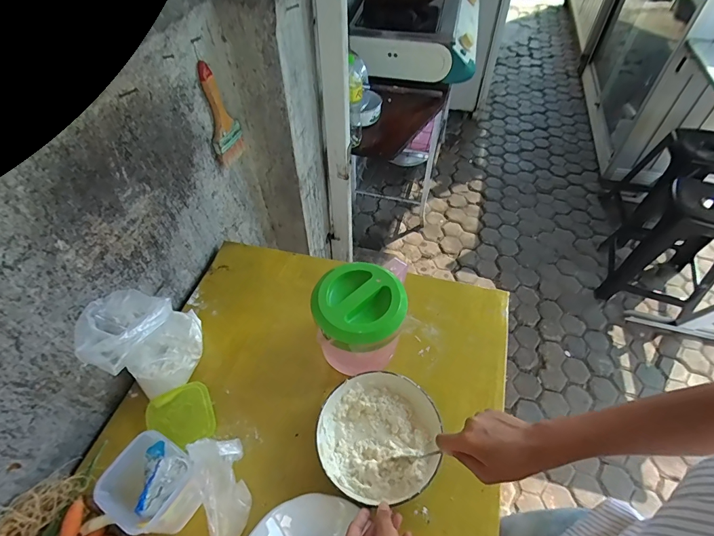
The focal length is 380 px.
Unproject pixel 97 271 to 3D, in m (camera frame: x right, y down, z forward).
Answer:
(-0.373, 0.005, 0.546)

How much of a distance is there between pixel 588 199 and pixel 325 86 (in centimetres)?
159.4

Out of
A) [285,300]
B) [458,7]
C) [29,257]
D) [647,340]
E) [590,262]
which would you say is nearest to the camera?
[29,257]

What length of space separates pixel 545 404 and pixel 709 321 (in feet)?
2.438

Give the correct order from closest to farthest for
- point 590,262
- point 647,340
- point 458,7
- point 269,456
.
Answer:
point 269,456, point 458,7, point 647,340, point 590,262

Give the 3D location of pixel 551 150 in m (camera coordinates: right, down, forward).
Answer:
(1.128, -0.682, 2.200)

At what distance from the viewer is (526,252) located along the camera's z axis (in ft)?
5.697

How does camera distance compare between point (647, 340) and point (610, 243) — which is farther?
point (610, 243)

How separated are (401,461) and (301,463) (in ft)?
0.481

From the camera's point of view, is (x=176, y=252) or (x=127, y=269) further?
(x=176, y=252)

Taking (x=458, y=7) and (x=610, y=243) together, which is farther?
(x=610, y=243)

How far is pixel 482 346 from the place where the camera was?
2.132ft

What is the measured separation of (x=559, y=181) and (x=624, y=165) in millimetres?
293

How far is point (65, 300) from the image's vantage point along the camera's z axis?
507 mm

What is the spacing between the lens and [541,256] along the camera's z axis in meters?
1.738

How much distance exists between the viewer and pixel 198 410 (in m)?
0.592

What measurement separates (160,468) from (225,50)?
70.8cm

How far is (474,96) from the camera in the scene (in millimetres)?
2283

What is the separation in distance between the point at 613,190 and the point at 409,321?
6.123ft

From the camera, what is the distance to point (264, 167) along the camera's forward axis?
932 millimetres

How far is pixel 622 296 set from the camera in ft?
5.176

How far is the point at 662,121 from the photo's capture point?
1675 millimetres

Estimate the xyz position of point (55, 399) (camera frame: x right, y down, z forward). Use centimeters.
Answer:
(-41.1, 17.9, 52.0)
